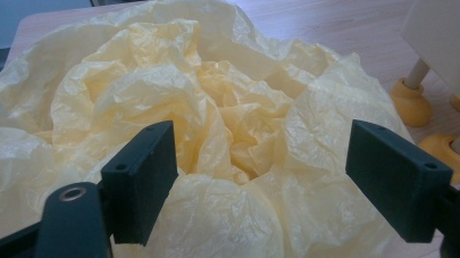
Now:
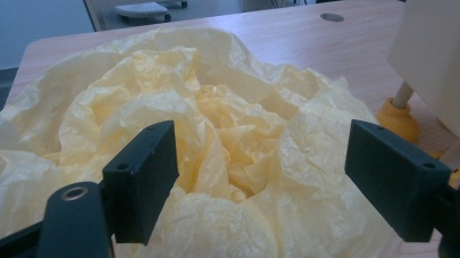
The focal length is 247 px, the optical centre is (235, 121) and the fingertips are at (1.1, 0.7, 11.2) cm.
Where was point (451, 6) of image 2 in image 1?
out of view
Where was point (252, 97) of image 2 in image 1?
[257, 74]
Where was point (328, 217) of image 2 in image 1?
[338, 201]
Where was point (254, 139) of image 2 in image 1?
[259, 118]
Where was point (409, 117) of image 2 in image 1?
[422, 99]
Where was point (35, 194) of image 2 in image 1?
[25, 173]
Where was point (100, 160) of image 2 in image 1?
[95, 139]
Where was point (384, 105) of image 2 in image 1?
[396, 85]
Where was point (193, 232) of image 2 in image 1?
[193, 215]
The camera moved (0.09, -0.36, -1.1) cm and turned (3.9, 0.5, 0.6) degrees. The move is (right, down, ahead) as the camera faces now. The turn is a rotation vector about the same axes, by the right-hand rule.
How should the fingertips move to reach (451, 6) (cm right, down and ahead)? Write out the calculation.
In image 1: out of view, so can't triangulate
Depth by eye ≈ 15.8 cm
Right of the camera = (x - centre x) * depth / focal length = (451 - 235) * 15.8 / 247 = 13.8 cm
Down from the camera = (y - centre y) * depth / focal length = (6 - 121) * 15.8 / 247 = -7.4 cm
From the fingertips = (right, down, depth) - fingertips = (13.8, -7.4, 15.8) - (1.1, 0.7, 11.2) = (12.7, -8.1, 4.6) cm
Would the fingertips close on that exact spot? no
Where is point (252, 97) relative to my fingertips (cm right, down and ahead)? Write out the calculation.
In image 1: (257, 74)
Lens distortion: small
Without the rotation = (257, 74) rotated by (-3.9, -0.5, -0.6) degrees = (254, 91)
Shift in y = 91 - 97 = -6 px, too small to triangulate
Depth by eye ≈ 20.7 cm
Right of the camera = (x - centre x) * depth / focal length = (252 - 235) * 20.7 / 247 = 1.4 cm
Down from the camera = (y - centre y) * depth / focal length = (97 - 121) * 20.7 / 247 = -2.0 cm
From the fingertips = (right, down, depth) - fingertips = (1.4, -2.0, 20.7) - (1.1, 0.7, 11.2) = (0.3, -2.7, 9.5) cm
Would the fingertips close on that exact spot? no
